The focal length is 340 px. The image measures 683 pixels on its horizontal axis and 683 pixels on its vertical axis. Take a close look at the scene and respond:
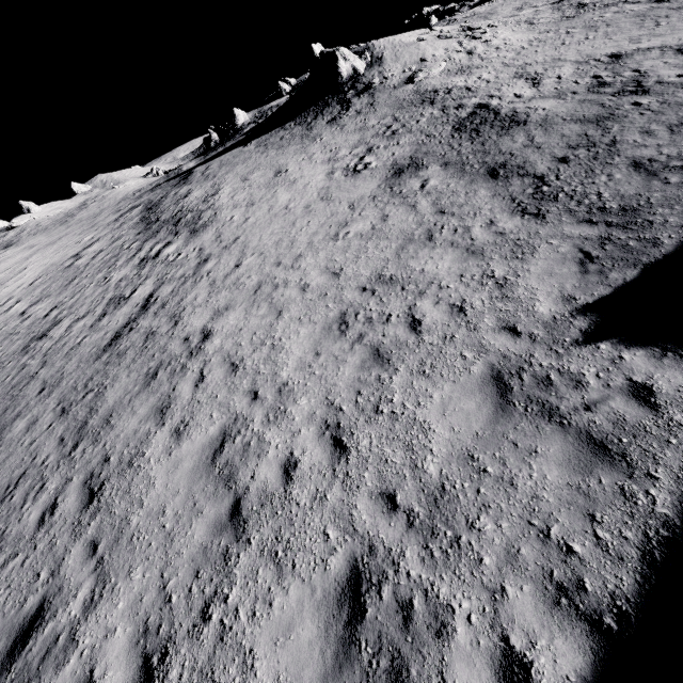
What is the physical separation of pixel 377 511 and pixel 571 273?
6481 millimetres

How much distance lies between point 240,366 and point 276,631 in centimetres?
575

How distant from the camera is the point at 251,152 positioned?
87.7 ft

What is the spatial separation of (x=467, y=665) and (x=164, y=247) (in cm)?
1936

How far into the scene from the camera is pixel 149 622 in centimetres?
525

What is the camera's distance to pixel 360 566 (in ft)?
15.9

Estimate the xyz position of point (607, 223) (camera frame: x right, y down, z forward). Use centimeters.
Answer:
(639, -283, 820)

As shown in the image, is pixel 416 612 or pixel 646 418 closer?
pixel 416 612

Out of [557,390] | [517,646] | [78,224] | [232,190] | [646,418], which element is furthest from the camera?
[78,224]

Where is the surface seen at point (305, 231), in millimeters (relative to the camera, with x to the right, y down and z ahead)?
(-1416, -4374, 13523)

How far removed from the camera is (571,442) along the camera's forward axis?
5.00 m

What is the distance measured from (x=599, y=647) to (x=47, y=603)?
330 inches

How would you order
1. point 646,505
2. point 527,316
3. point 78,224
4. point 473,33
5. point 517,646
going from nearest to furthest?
point 517,646
point 646,505
point 527,316
point 473,33
point 78,224

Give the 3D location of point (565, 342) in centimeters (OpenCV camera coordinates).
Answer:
(413, 1, 630)

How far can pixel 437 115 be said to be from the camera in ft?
60.2

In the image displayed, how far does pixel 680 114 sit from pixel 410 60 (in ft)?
72.3

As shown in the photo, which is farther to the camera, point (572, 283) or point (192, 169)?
point (192, 169)

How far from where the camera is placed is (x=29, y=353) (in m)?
13.9

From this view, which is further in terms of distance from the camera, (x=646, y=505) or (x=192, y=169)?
(x=192, y=169)

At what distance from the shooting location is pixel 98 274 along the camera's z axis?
17875 mm

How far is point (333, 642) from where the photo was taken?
14.2 ft

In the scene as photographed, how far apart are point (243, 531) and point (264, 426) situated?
210 centimetres

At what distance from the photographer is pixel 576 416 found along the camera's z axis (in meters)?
5.24
